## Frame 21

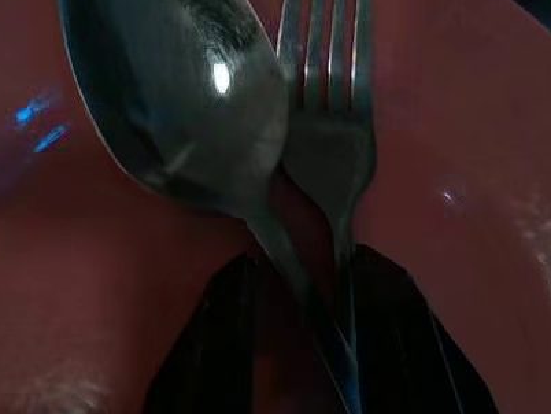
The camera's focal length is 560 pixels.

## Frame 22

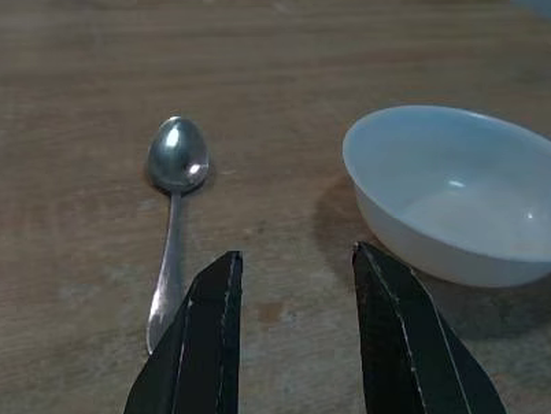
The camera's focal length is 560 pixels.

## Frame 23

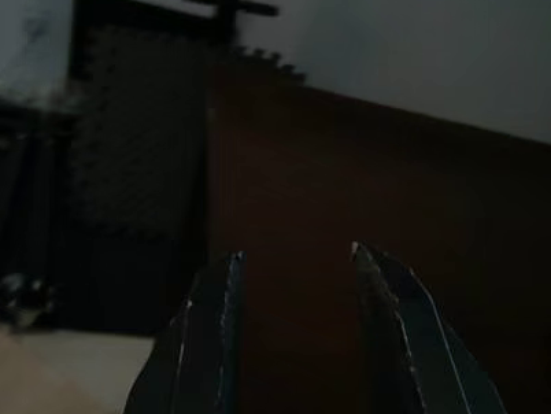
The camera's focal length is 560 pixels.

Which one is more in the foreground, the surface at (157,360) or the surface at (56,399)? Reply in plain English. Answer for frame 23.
Looks like the surface at (157,360).
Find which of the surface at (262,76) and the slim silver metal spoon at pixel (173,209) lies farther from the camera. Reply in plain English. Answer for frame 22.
The surface at (262,76) is the farther one.
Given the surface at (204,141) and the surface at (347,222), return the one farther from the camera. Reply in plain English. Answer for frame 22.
Looks like the surface at (204,141).
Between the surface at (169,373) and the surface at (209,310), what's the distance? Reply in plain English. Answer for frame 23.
Roughly 0.014 m in a straight line.
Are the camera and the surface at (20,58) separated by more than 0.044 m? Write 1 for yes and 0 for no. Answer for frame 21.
1
